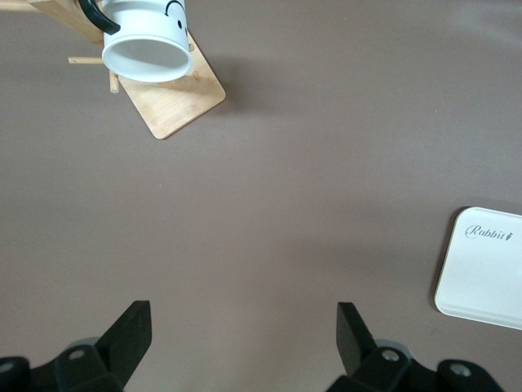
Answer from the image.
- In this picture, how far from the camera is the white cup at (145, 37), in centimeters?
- 30.5cm
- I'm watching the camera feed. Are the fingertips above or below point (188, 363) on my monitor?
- above
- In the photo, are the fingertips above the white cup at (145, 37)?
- no
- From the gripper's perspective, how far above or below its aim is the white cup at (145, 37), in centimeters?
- 20.7cm up
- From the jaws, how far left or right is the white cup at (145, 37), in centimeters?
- 10.5cm to the left
